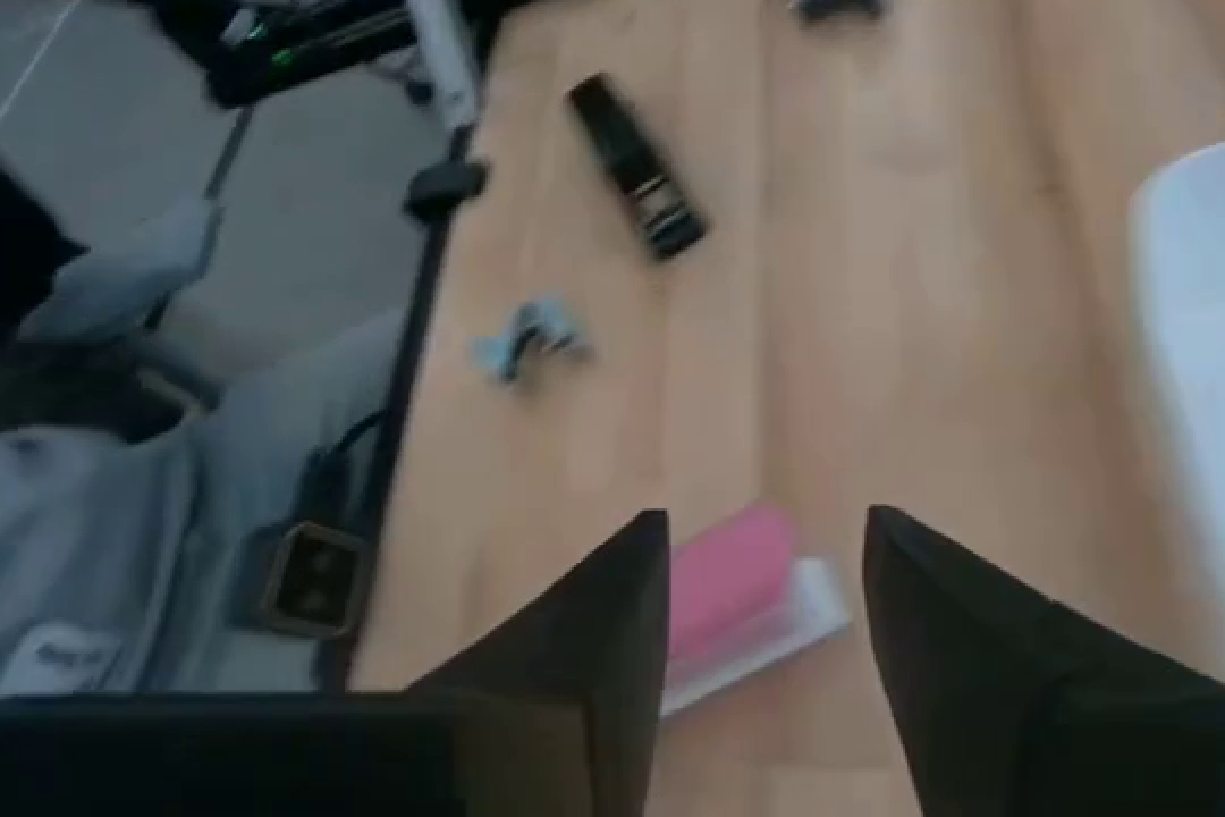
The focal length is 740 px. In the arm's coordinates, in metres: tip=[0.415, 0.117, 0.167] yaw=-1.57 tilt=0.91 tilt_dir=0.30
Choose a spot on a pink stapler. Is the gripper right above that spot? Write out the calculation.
Pink stapler: pixel (740, 575)
Where the gripper would land: (915, 694)
Offset right in the picture: about -0.040 m
Offset up in the picture: about 0.027 m
Picture right, in the arm's axes = (cos(yaw), sin(yaw)) = (cos(-1.57), sin(-1.57)) = (0.001, -1.000)
Picture up, in the arm's axes = (-sin(yaw), cos(yaw)) = (1.000, 0.001)
Move = offset right * picture right + offset up * picture up = -0.040 * (0.001, -1.000) + 0.027 * (1.000, 0.001) = (0.027, 0.040) m
New position = tip + move = (0.415, 0.117) + (0.027, 0.040) = (0.442, 0.157) m
Length of the move = sqrt(0.027^2 + 0.040^2) = 0.048 m
Lined up (within 0.02 m)? 0.048 >= 0.02, so no
